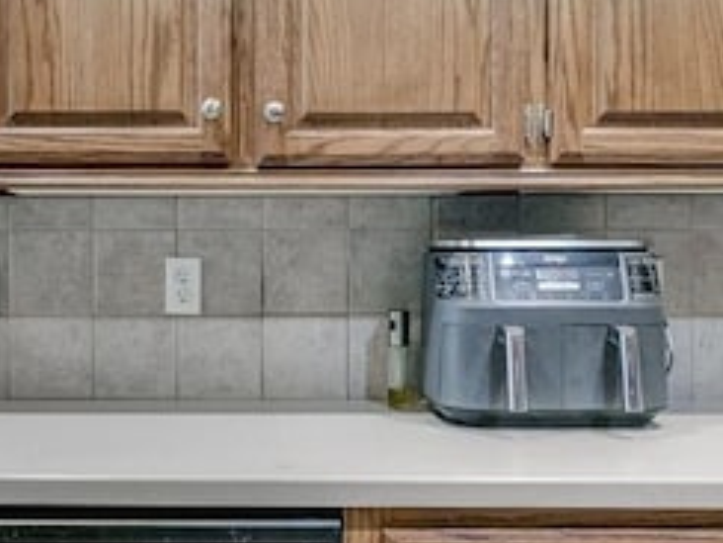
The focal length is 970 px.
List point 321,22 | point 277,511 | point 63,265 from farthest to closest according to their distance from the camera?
point 63,265
point 321,22
point 277,511

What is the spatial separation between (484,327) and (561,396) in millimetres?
164

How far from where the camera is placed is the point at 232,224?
6.21 feet

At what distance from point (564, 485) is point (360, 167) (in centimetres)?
58

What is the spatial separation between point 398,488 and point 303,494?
0.13 metres

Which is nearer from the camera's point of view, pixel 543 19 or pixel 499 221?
pixel 543 19

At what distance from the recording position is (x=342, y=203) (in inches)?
75.4

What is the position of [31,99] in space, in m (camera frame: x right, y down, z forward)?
(-0.53, -0.28, 1.50)

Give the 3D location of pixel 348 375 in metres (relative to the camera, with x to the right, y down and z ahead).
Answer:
(-0.03, 0.20, 1.93)

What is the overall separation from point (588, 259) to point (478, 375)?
0.26 metres

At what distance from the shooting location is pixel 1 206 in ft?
6.03

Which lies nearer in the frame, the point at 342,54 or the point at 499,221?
the point at 342,54

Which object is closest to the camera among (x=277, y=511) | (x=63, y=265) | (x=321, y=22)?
(x=277, y=511)

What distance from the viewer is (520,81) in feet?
5.23

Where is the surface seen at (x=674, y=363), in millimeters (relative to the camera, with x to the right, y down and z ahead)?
(599, 177, 2007)

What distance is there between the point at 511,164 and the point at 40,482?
0.88 meters

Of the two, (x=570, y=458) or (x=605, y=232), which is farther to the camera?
(x=605, y=232)

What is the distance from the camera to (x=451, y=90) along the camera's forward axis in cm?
157

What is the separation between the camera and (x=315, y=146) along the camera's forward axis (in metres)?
1.55

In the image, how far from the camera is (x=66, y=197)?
6.04 ft

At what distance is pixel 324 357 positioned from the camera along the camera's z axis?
192 cm

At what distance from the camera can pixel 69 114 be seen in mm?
1508

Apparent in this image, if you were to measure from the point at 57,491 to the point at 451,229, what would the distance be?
3.20ft
